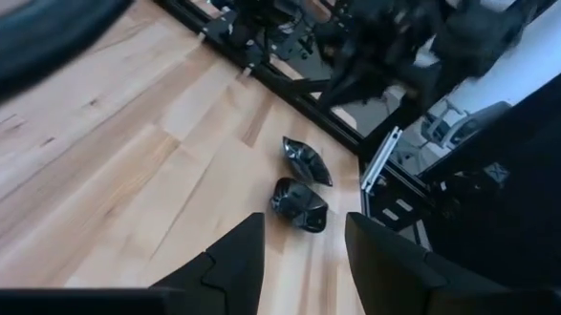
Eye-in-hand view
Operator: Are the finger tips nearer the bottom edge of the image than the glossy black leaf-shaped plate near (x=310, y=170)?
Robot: yes
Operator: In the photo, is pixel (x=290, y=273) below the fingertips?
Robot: yes
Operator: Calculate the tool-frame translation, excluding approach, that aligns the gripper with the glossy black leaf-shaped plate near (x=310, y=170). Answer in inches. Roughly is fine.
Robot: 1 to the right and 4 down
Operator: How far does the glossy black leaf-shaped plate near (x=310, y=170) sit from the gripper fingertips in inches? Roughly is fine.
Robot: 15
